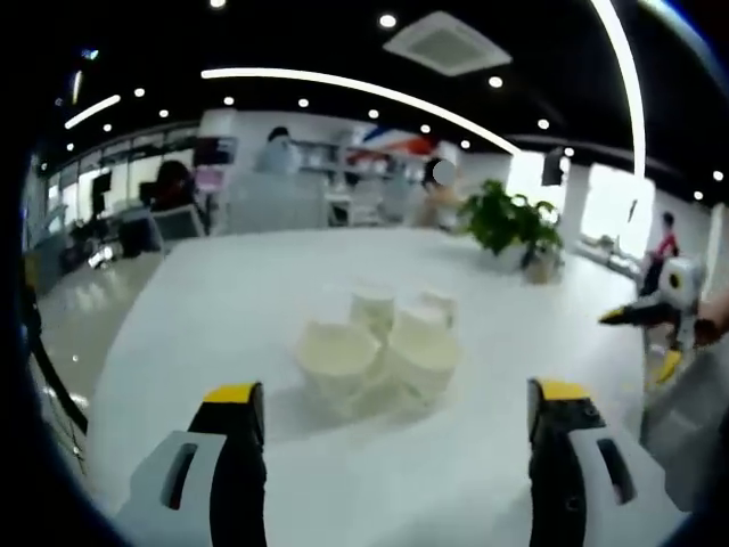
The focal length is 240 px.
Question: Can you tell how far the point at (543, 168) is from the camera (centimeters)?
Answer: 182.4 cm

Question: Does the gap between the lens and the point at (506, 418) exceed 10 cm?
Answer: yes

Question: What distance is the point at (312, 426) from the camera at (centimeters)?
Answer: 20.2 cm

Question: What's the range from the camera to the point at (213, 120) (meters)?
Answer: 2.855 m

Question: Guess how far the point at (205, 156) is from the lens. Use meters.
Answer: 1.789 m

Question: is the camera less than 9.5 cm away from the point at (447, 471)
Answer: no

